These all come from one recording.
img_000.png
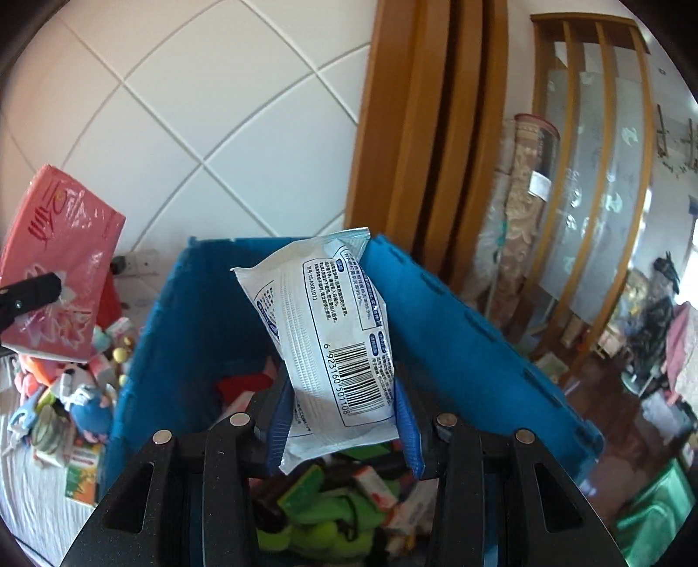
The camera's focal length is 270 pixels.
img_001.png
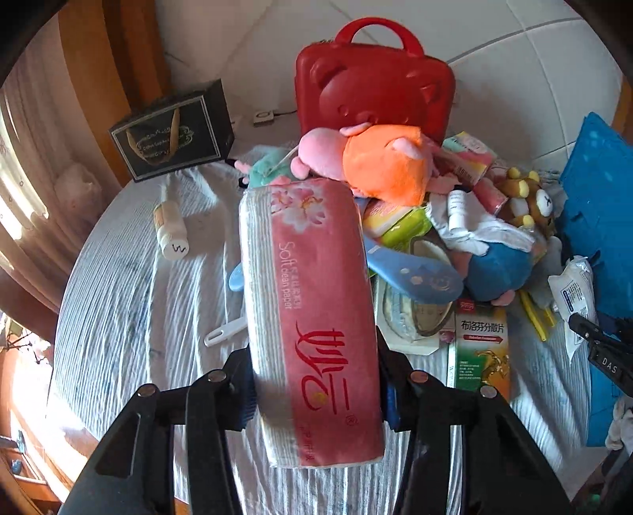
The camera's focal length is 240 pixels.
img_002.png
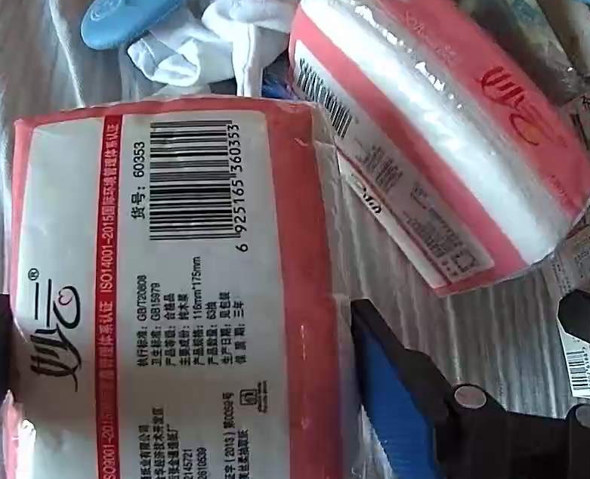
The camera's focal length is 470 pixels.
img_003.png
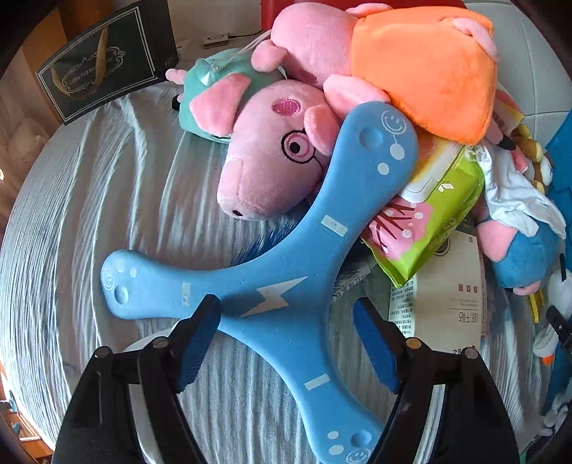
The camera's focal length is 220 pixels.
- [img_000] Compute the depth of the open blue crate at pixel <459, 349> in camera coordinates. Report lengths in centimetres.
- roughly 35.0cm
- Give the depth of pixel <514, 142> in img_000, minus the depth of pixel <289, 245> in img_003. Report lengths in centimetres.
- 65.5cm
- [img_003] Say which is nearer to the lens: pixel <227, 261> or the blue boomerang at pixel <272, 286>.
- the blue boomerang at pixel <272, 286>
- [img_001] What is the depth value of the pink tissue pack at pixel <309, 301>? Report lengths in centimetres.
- roughly 8.3cm
